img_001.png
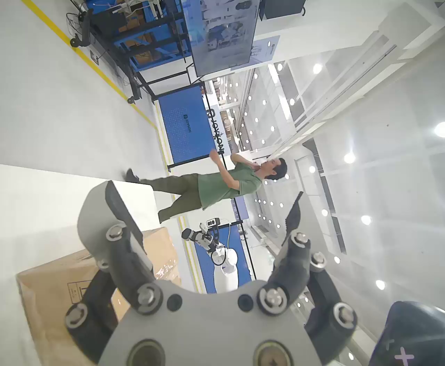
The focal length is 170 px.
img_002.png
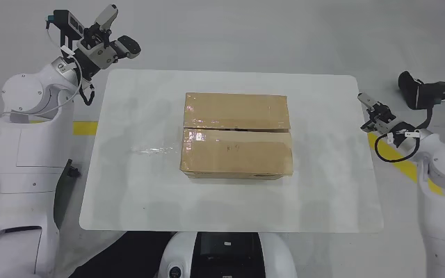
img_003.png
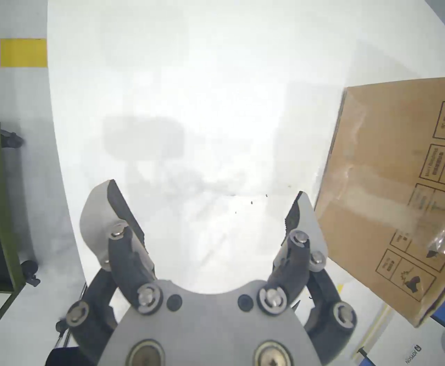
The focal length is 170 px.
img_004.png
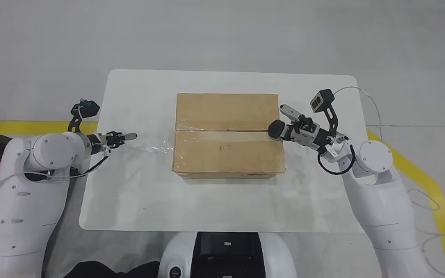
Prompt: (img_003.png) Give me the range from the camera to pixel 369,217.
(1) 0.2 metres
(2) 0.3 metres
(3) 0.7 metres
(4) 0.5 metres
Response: 1

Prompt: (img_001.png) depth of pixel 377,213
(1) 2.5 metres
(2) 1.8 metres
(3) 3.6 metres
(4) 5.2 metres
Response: 3

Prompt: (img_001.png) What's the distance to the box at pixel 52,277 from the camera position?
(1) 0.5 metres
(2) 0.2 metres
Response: 2

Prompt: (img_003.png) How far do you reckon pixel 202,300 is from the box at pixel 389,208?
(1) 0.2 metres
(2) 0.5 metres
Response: 1

